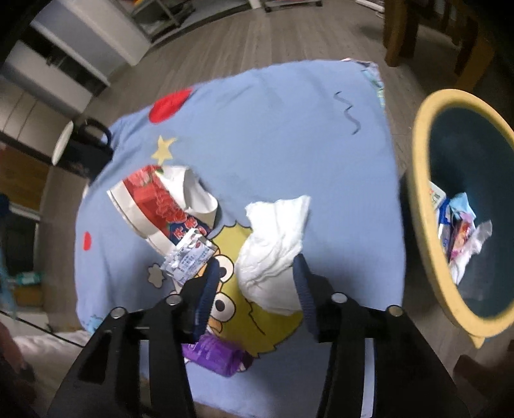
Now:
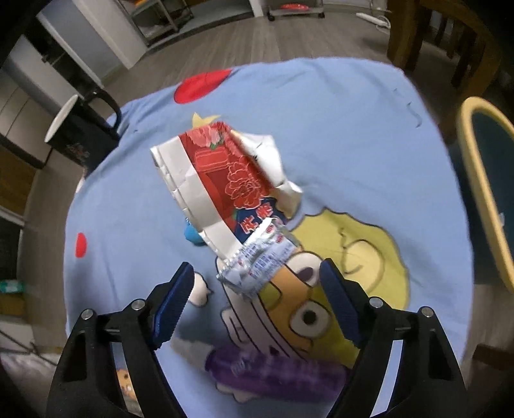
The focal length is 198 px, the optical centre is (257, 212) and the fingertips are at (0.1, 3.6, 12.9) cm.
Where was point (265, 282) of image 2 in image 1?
[191, 274]
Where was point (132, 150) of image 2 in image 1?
[120, 166]
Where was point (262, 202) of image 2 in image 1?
[188, 217]
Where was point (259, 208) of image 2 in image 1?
[186, 222]
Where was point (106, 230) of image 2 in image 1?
[104, 230]
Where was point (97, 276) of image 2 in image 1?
[98, 265]
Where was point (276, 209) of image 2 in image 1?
[200, 221]
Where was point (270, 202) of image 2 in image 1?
[194, 217]
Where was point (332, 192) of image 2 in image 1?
[240, 209]
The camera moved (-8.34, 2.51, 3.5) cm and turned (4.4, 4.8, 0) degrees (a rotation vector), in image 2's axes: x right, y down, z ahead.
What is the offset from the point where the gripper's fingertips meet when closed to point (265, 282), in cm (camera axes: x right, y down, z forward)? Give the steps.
In image 1: (191, 274)
Lens distortion: too large to triangulate
Depth by eye ~ 13.4 cm
Right of the camera ~ 0.5 cm
Down from the camera ~ 5.0 cm
From the fingertips = (right, down, depth) - fingertips = (0.5, 5.0, 13.4) - (0.1, 3.6, 12.9) = (0.4, 1.4, 0.5) cm
Is that point where the fingertips would close? maybe
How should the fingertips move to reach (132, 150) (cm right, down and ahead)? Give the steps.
In image 1: (120, 166)
Lens distortion: too large to triangulate
Depth by eye ~ 21.6 cm
Right of the camera ~ -16.8 cm
Down from the camera ~ -8.2 cm
From the fingertips = (right, down, depth) - fingertips = (-16.8, -8.2, 21.6) - (0.1, 3.6, 12.9) = (-16.9, -11.8, 8.7) cm
Is that point where the fingertips would close? no
